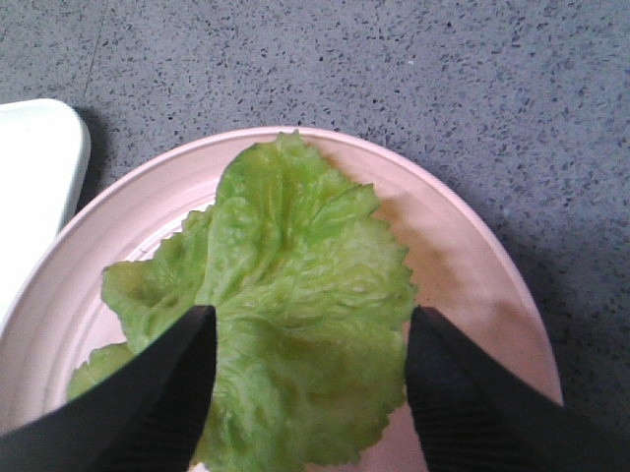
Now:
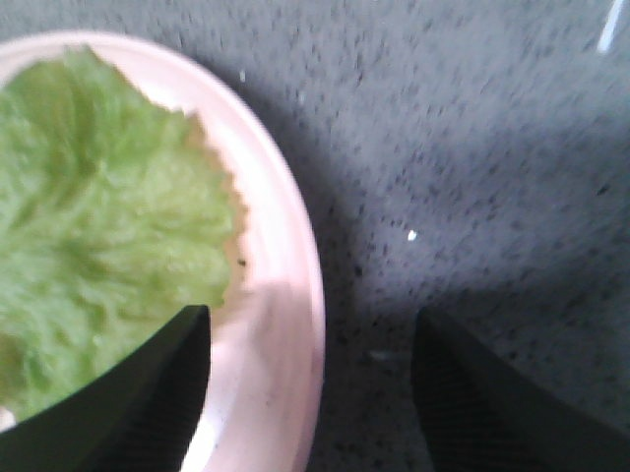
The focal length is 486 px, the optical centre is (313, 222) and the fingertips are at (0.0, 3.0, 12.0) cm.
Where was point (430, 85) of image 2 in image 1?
out of view
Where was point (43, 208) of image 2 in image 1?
[249, 280]
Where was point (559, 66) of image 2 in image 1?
out of view
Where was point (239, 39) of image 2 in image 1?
[444, 146]
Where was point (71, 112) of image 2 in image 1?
[279, 191]
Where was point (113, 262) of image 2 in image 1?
[304, 338]
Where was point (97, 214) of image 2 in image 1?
[293, 289]
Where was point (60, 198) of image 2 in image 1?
[264, 271]
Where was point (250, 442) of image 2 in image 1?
out of view
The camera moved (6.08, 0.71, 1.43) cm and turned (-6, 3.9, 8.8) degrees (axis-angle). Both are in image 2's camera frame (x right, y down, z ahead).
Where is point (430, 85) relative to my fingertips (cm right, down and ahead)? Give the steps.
In image 1: out of view, so can't triangulate
Depth ≈ 16.3 cm
Right of the camera = (x - centre x) · depth / focal length = (430 - 313) · 16.3 / 486 = 3.9 cm
Down from the camera = (y - centre y) · depth / focal length = (85 - 222) · 16.3 / 486 = -4.6 cm
Offset = (right, down, depth) - fingertips = (3.9, -4.6, 16.3) - (0.0, 3.0, 12.0) = (3.9, -7.6, 4.3) cm
Between the fingers? no
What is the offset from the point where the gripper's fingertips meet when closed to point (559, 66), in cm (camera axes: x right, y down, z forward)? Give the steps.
In image 1: out of view, so can't triangulate
Depth ≈ 15.5 cm
Right of the camera = (x - centre x) · depth / focal length = (559 - 313) · 15.5 / 486 = 7.8 cm
Down from the camera = (y - centre y) · depth / focal length = (66 - 222) · 15.5 / 486 = -5.0 cm
Offset = (right, down, depth) - fingertips = (7.8, -5.0, 15.5) - (0.0, 3.0, 12.0) = (7.8, -8.0, 3.5) cm
Between the fingers? no
